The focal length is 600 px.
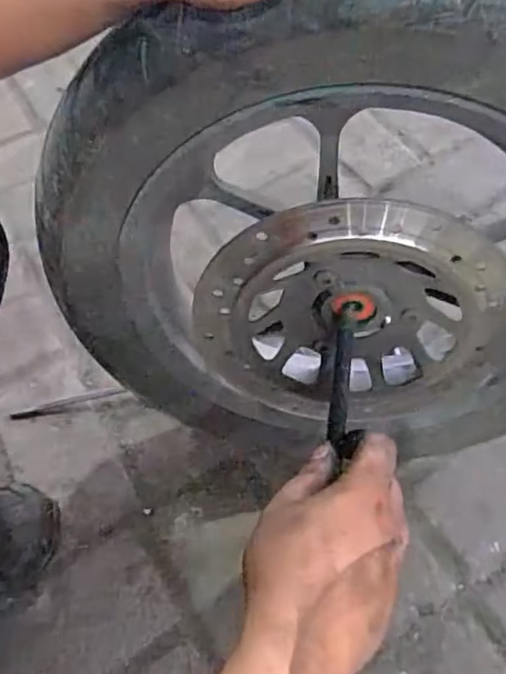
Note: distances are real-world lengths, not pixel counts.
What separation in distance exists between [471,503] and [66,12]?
20.13 inches

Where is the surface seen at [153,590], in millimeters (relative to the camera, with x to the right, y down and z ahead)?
(-87, 223, 563)

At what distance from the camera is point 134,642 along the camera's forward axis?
21.39 inches

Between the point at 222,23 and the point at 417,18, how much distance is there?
0.305 ft

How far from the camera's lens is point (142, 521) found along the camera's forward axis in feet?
1.980

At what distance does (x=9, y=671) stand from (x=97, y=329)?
1.010 ft

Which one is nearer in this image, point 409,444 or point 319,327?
point 319,327

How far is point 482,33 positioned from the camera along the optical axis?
26.6 centimetres

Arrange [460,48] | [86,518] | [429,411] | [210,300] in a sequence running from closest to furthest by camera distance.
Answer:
[460,48] < [210,300] < [429,411] < [86,518]

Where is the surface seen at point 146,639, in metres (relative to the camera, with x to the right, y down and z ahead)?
(-0.089, 0.255, 0.543)

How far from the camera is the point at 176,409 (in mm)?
531

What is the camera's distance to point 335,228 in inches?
13.53

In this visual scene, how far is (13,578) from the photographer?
525 mm

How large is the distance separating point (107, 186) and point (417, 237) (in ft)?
0.607

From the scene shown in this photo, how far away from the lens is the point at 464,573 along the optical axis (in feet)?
1.766

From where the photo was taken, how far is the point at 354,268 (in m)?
0.385

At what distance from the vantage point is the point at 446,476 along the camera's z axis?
22.84 inches

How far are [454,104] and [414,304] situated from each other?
5.72 inches

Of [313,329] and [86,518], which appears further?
[86,518]

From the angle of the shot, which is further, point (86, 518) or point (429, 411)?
point (86, 518)

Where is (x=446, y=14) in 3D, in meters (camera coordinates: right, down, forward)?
(0.089, -0.149, 0.263)

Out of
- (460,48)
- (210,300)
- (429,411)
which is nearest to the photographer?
(460,48)
